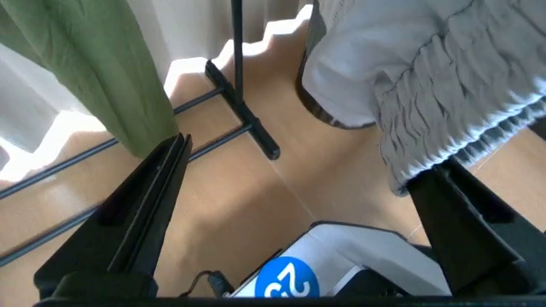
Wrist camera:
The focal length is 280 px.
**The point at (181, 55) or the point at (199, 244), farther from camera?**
the point at (181, 55)

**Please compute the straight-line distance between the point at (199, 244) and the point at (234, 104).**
403 millimetres

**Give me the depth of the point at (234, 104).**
836 millimetres

